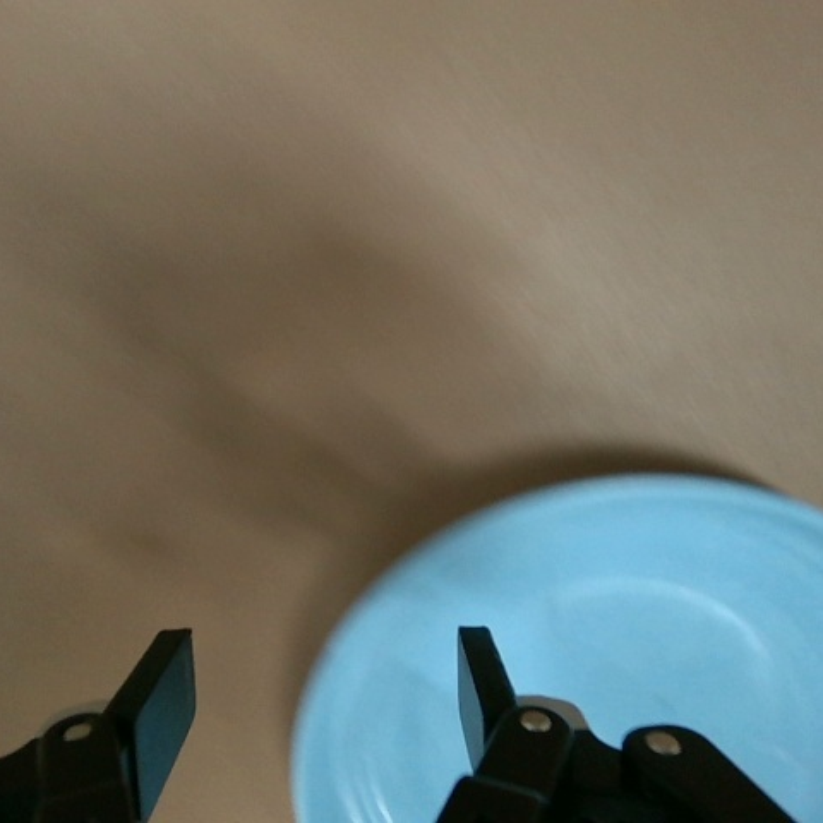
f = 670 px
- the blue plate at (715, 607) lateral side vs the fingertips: right
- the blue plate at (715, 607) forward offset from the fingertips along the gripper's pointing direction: 1.2 inches
